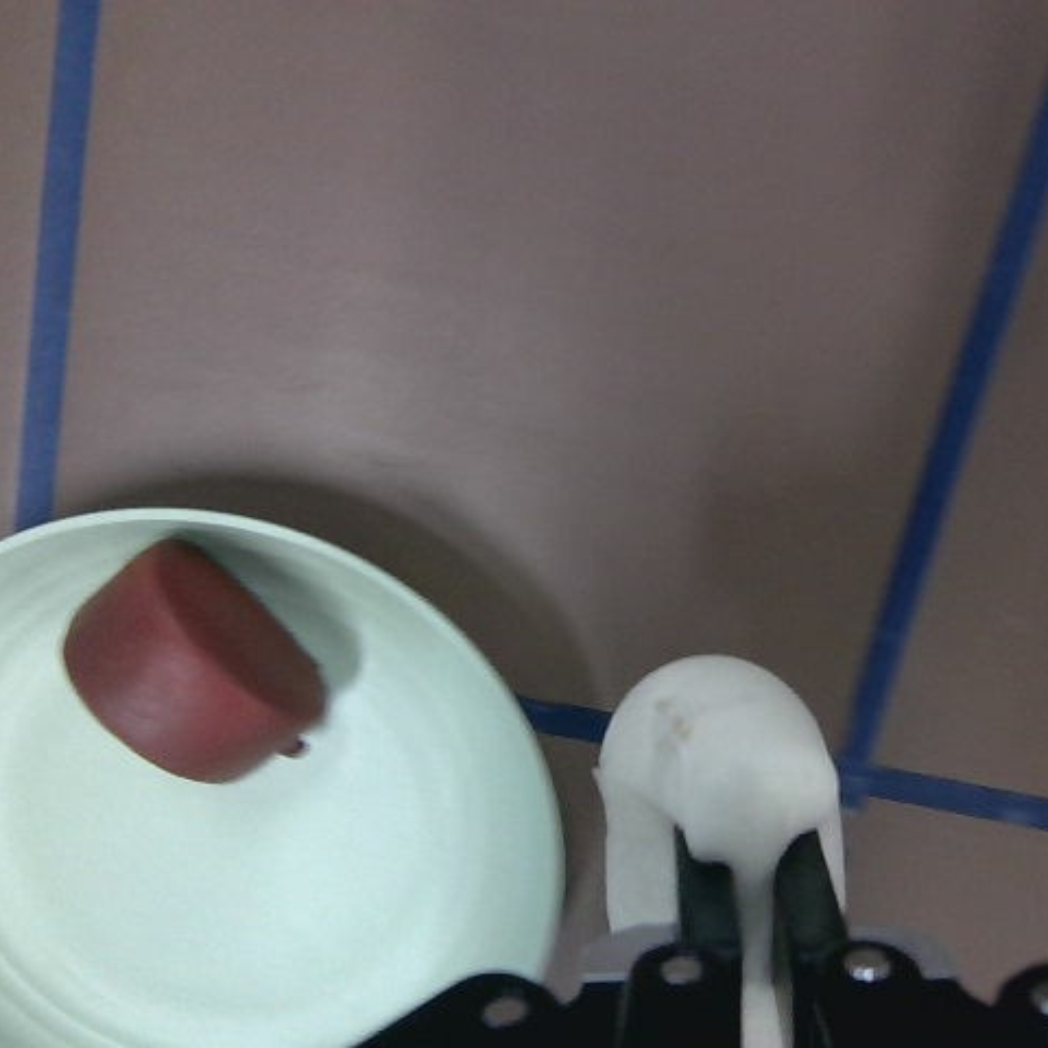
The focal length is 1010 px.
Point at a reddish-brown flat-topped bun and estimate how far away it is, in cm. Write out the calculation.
Position in the image: (182, 664)
Endpoints: (104, 585), (272, 753)
Apparent size = sqrt((272 - 104)^2 + (753 - 585)^2) = 238 px
Physical size: about 5.8 cm
Depth = focal length * physical size / apparent size = 1010 * 5.8 / 238 = 24.6 cm
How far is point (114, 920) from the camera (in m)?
0.299
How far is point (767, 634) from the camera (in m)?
0.284
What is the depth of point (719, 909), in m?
0.130
